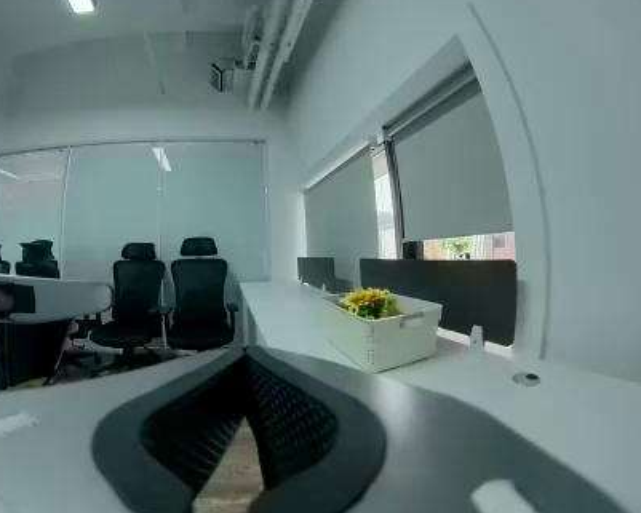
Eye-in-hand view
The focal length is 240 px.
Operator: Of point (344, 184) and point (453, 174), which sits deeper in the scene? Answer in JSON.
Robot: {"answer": "point (344, 184)"}
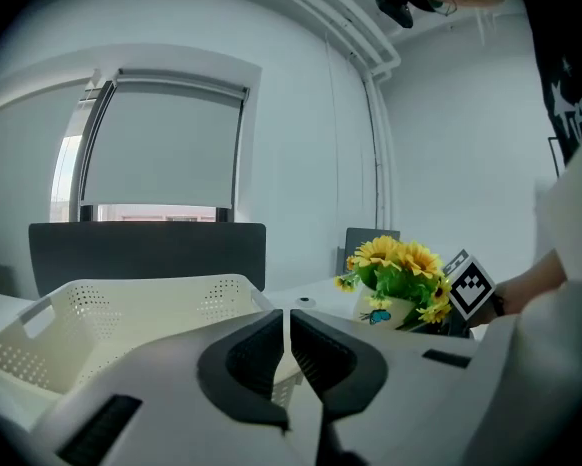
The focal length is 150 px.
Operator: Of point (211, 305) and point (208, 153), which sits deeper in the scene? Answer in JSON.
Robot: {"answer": "point (208, 153)"}
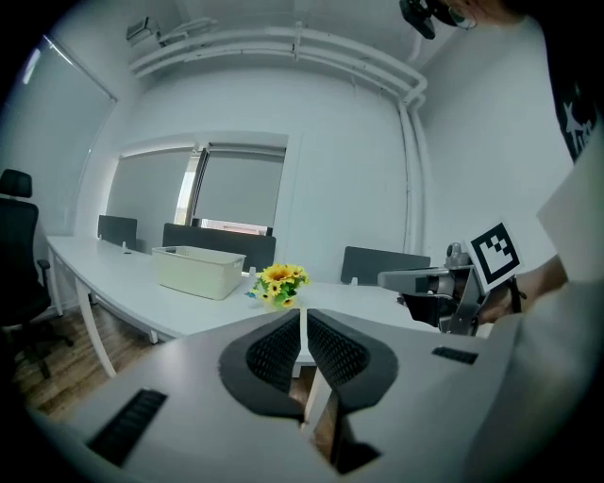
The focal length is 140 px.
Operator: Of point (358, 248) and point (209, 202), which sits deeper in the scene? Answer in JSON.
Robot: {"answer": "point (209, 202)"}
